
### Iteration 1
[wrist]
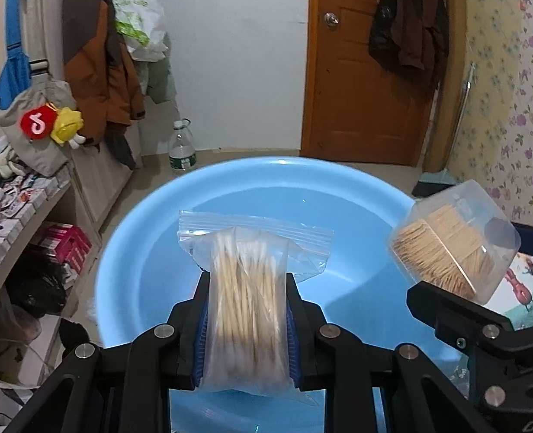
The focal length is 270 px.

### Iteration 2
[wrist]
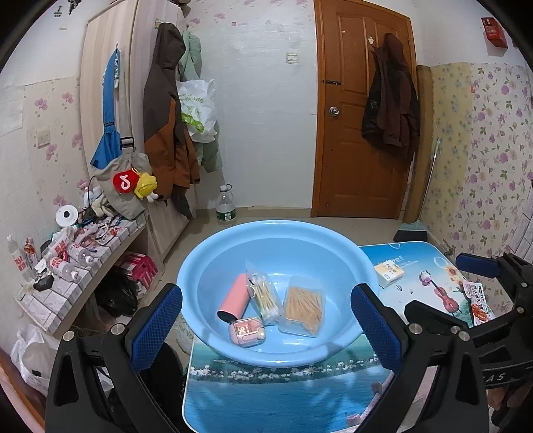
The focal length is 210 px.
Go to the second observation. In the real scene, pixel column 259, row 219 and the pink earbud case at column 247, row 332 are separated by 59.0 inches, point to point.
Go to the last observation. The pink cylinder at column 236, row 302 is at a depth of 11.2 inches.
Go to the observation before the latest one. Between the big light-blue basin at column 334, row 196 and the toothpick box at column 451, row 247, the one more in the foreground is the toothpick box.
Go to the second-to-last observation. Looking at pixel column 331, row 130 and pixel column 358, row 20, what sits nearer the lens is pixel column 358, row 20.
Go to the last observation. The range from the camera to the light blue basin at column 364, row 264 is 10.0 inches.
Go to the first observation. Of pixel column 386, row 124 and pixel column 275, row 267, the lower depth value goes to pixel column 275, row 267.
